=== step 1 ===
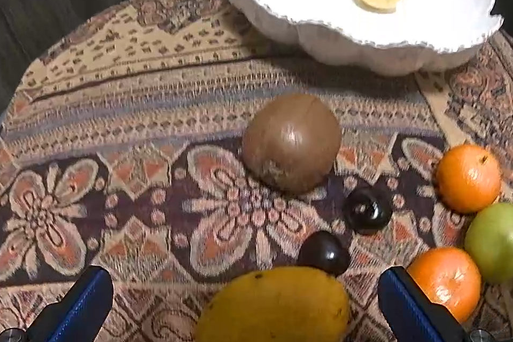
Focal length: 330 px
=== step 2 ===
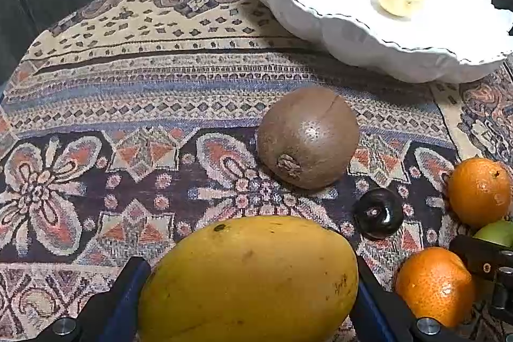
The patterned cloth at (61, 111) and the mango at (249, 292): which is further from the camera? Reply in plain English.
Measured from the camera, the farther of the patterned cloth at (61, 111) and the mango at (249, 292) is the patterned cloth.
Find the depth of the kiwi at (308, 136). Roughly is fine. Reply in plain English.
From where the picture was taken, the kiwi at (308, 136) is about 17 centimeters away.
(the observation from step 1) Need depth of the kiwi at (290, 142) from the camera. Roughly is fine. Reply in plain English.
Measured from the camera, the kiwi at (290, 142) is 17 centimeters away.
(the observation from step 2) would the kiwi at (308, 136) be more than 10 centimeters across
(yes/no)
no
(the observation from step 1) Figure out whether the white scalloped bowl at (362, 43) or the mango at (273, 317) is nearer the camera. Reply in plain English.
In the depth comparison of the mango at (273, 317) and the white scalloped bowl at (362, 43), the closer one is the mango.
